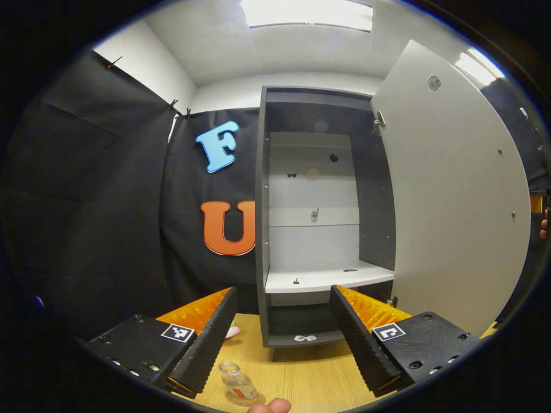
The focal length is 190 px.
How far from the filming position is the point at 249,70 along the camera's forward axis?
1489 mm

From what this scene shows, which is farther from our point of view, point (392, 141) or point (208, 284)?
point (208, 284)

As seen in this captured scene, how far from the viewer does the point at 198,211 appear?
85.5 centimetres

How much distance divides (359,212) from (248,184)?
0.523m

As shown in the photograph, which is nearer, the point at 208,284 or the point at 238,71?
the point at 208,284

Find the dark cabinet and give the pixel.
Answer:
(262, 229)

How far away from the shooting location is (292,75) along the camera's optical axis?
1476 millimetres

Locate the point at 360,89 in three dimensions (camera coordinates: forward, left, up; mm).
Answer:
(1356, -830, 1355)

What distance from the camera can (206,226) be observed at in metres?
0.832

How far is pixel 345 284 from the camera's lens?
0.369 meters

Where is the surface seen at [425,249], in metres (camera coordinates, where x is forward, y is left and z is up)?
(0.269, -0.298, -0.099)

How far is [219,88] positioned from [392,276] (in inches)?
88.79

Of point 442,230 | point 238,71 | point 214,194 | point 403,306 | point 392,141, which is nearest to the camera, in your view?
point 442,230

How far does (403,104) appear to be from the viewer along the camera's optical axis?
0.283m

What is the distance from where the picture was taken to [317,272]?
1.649 ft

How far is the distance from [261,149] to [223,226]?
537 mm

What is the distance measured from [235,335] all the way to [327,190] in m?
0.750

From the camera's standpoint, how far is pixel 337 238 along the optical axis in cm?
62.4

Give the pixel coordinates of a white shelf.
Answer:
[323, 279]

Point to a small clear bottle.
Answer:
(238,383)
